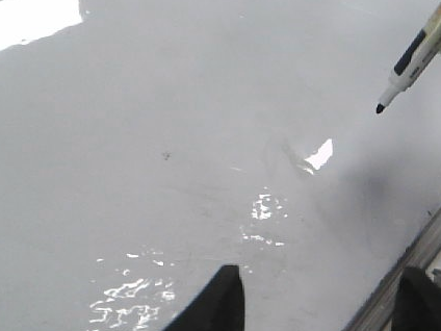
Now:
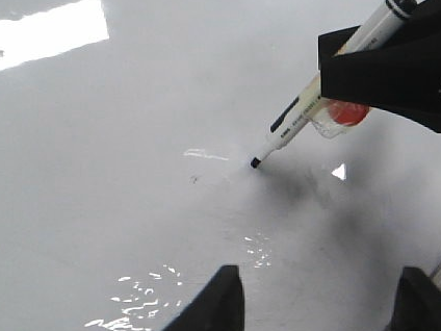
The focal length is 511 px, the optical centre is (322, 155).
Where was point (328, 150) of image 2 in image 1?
[304, 121]
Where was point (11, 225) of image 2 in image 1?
out of view
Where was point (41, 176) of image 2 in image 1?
[5, 160]
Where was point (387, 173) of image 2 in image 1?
[366, 141]
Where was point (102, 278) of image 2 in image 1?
[77, 260]
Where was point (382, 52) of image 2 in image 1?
moved
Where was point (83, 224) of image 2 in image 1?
[53, 207]
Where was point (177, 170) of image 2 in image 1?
[148, 148]
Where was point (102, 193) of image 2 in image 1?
[71, 174]
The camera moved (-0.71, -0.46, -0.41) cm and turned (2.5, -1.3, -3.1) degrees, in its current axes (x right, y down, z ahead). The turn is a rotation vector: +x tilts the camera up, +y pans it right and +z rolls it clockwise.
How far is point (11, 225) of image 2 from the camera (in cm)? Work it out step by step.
In image 1: out of view, so can't triangulate
Depth ≈ 23.0 cm
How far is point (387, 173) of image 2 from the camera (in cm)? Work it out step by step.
In image 1: (366, 141)
Lens distortion: small
With the camera's turn undone = (366, 141) rotated by (-2.5, 1.3, 3.1) degrees = (378, 166)
Shift in x = 378 − 387 = -9 px, too small to triangulate
Depth ≈ 39.0 cm
